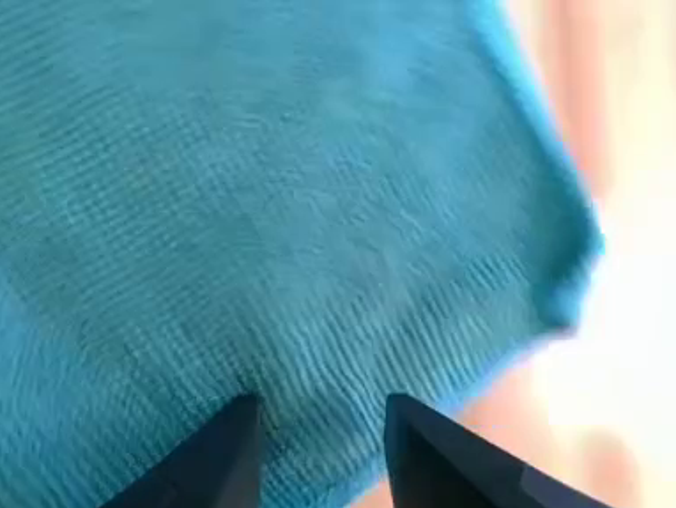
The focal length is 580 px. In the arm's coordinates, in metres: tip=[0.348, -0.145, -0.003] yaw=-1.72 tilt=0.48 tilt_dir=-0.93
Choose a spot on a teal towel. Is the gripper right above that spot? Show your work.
Teal towel: at (85, 215)
Spot straight below the gripper: (316, 415)
Gap right in the image ≈ -0.043 m
Gap up in the image ≈ 0.036 m
Image right, in the arm's axes = (cos(yaw), sin(yaw)) = (cos(-1.72), sin(-1.72)) = (-0.149, -0.989)
Image up, in the arm's axes = (-sin(yaw), cos(yaw)) = (0.989, -0.149)
Move = gap right · image right + gap up · image up = -0.043 · (-0.149, -0.989) + 0.036 · (0.989, -0.149) = (0.042, 0.037) m
Target = tip + move = (0.348, -0.145) + (0.042, 0.037) = (0.390, -0.108) m
Length of the move = √(0.042² + 0.037²) = 0.056 m
Lined up (within 0.02 m)? 0.056 ≥ 0.02, so no
